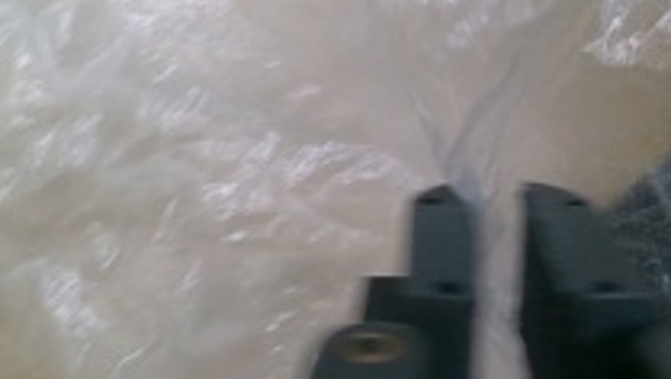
**Question:** Assess if the point at x=4, y=207 is at a larger distance from the camera than the point at x=431, y=351.
**Answer:** Yes

**Question:** How far does the camera sit from the point at x=171, y=232?
**Answer:** 12.8 cm

**Question:** what depth is the point at x=142, y=149 at
**Answer:** 13.4 cm

**Question:** Distance of the point at x=117, y=338 from the lens?
**Answer:** 12.4 cm

**Question:** From this vantage point, how far off is the point at x=94, y=78?
**Answer:** 13.9 cm

